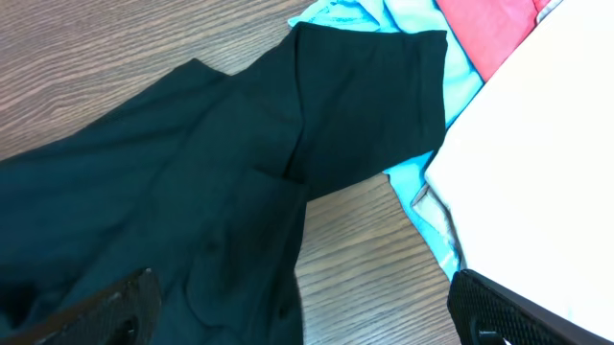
How far is the black fabric at (171, 192) from where the picture was taken? Report lengths in mm. No need to be exact.
=> 259
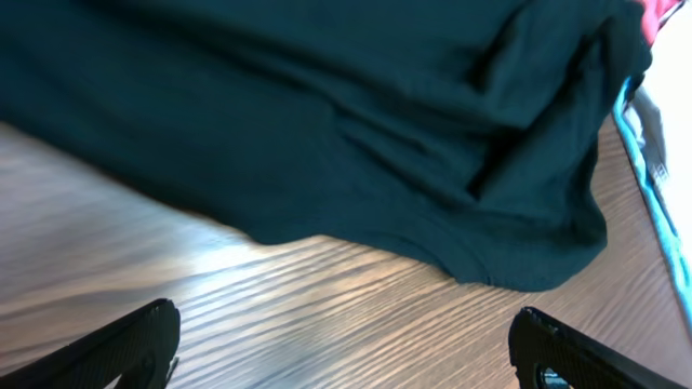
How far is the black fabric at (381, 123) from where the picture was taken? Report lengths in mm. No need to be exact.
=> 228
